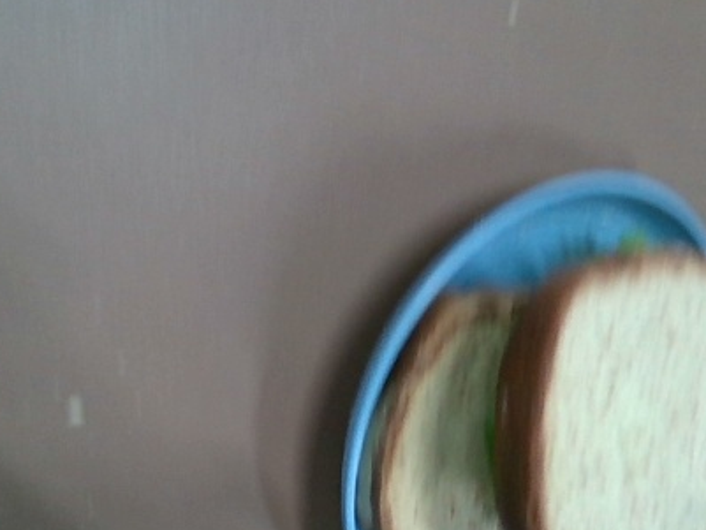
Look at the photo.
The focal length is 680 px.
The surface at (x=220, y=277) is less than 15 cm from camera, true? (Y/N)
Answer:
N
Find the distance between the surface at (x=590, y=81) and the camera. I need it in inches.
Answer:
10.2 in
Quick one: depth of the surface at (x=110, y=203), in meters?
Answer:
0.182 m
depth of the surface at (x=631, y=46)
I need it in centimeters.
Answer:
26.6 cm
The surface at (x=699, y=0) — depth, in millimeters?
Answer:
280 mm
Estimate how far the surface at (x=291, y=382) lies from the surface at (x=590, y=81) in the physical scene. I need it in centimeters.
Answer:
15.7 cm
